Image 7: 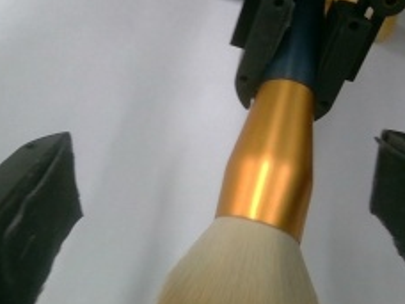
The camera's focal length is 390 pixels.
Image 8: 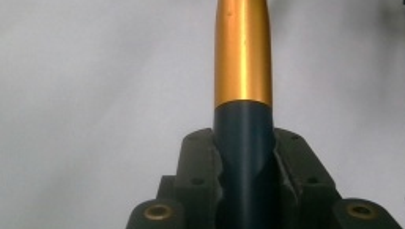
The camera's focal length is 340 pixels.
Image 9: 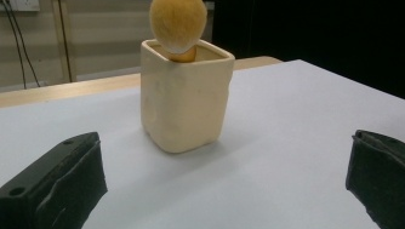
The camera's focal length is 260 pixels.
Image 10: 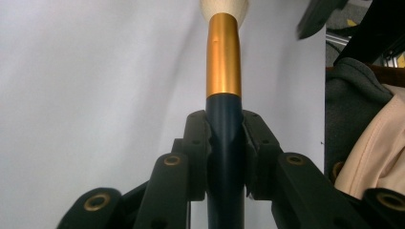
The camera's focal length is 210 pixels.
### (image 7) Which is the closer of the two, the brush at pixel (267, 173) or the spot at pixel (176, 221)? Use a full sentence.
Of the brush at pixel (267, 173) and the spot at pixel (176, 221), the shallower in depth is the brush at pixel (267, 173).

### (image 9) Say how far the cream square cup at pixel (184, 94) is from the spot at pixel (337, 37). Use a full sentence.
The distance of the cream square cup at pixel (184, 94) from the spot at pixel (337, 37) is about 106.1 cm.

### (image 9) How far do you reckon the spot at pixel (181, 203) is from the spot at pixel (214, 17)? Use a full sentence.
Going straight from the spot at pixel (181, 203) to the spot at pixel (214, 17) covers 132.6 cm.

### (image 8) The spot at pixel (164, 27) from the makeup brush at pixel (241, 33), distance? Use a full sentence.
Measured point to point, the spot at pixel (164, 27) and the makeup brush at pixel (241, 33) are 16.7 cm apart.

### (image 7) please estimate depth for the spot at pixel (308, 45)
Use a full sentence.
The picture puts the spot at pixel (308, 45) at a depth of 12.0 cm.

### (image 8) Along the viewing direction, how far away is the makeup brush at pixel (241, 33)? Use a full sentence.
Along the camera's viewing axis, the makeup brush at pixel (241, 33) is 9.0 cm out.

